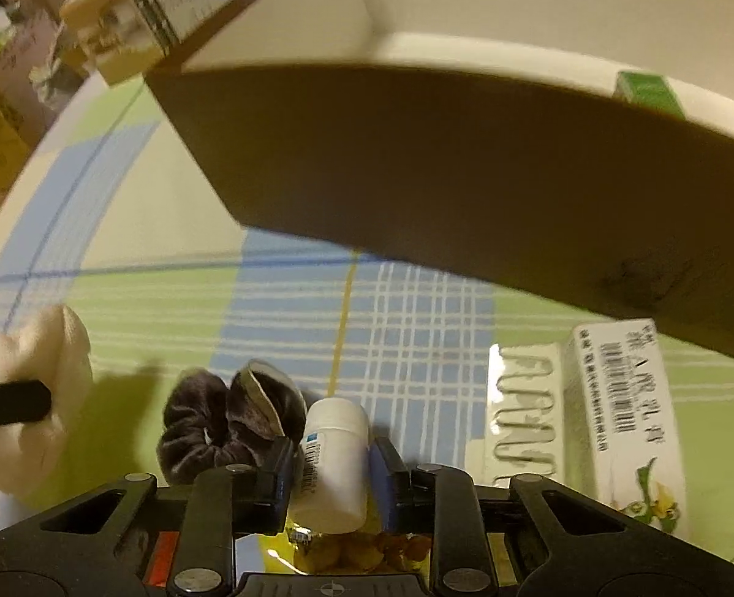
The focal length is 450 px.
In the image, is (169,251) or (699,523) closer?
(699,523)

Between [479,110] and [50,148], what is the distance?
0.51 meters

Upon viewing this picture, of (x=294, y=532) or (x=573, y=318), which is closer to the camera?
(x=294, y=532)

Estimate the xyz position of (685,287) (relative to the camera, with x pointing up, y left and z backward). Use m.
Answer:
(0.008, -0.134, -0.160)

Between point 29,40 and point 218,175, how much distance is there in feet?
3.94

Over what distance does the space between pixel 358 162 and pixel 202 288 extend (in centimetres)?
13.3

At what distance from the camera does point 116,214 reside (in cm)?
32.5

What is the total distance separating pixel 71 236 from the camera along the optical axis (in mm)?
328

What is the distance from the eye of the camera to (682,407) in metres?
0.17

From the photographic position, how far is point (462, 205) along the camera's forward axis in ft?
0.61

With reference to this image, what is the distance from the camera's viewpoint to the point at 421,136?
6.31 inches

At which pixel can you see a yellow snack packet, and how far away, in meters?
(351, 552), 0.156 meters

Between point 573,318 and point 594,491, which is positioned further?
point 573,318

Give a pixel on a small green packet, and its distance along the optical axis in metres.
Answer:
(649, 89), 0.201 metres

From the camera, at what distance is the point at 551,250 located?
0.605ft

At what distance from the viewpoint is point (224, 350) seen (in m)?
0.24

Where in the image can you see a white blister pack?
(523, 411)

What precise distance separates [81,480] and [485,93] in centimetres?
27.4

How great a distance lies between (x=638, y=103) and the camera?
0.361 ft

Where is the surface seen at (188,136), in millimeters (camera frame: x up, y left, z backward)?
(84, 89, -212)
